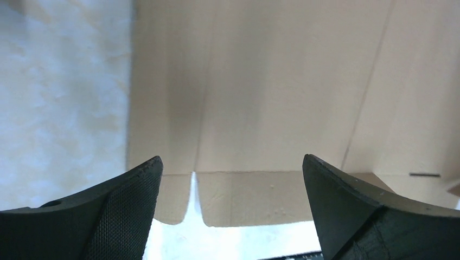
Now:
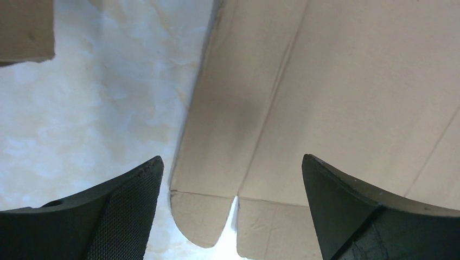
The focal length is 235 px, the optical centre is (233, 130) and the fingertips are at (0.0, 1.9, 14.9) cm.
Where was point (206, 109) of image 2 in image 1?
[147, 94]
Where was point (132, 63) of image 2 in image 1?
[66, 61]
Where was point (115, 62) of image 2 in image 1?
[49, 61]
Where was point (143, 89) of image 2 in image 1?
[82, 84]
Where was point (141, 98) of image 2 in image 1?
[82, 93]
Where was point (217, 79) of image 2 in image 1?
[151, 65]
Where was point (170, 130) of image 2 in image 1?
[118, 119]
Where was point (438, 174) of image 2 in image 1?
[373, 123]
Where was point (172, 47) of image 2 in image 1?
[102, 41]
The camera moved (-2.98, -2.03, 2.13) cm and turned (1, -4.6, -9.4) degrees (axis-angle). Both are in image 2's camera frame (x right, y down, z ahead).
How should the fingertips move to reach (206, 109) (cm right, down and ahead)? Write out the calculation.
In image 1: (147, 94)
Lens distortion: small
Without the rotation = (147, 94) rotated by (-1, 4.6, 9.4) degrees = (174, 87)
Disparity in x = 174 − 206 = -32 px
Pixels from centre = 174 − 233 = -59 px
Depth = (focal length × move right − pixels from centre × move ahead) ÷ disparity = (235 × (-2.98) − (-59) × 2.13) ÷ (-32) = (-700.3 − (-125.67)) ÷ (-32) = -574.63 ÷ (-32) = 18.0 cm
Right of the camera = (x − centre x) × depth ÷ focal length = (206 − 233) × 18.0 ÷ 235 = -2.1 cm
Down from the camera = (y − centre y) × depth ÷ focal length = (109 − 130) × 18.0 ÷ 235 = -1.6 cm
Offset = (right, down, depth) − fingertips = (-2.1, -1.6, 18.0) − (0.0, 1.9, 14.9) = (-2.1, -3.5, 3.1) cm
Between the fingers? no
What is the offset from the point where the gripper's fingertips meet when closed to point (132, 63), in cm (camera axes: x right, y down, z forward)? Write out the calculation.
In image 1: (66, 61)
Lens distortion: small
Without the rotation = (66, 61) rotated by (-1, 4.6, 9.4) degrees = (106, 45)
Disparity in x = 106 − 132 = -26 px
Pixels from centre = 106 − 233 = -127 px
Depth = (focal length × move right − pixels from centre × move ahead) ÷ disparity = (235 × (-2.98) − (-127) × 2.13) ÷ (-26) = (-700.3 − (-270.51)) ÷ (-26) = -429.79 ÷ (-26) = 16.5 cm
Right of the camera = (x − centre x) × depth ÷ focal length = (132 − 233) × 16.5 ÷ 235 = -7.1 cm
Down from the camera = (y − centre y) × depth ÷ focal length = (63 − 130) × 16.5 ÷ 235 = -4.7 cm
Offset = (right, down, depth) − fingertips = (-7.1, -4.7, 16.5) − (0.0, 1.9, 14.9) = (-7.1, -6.6, 1.6) cm
Between the fingers? no
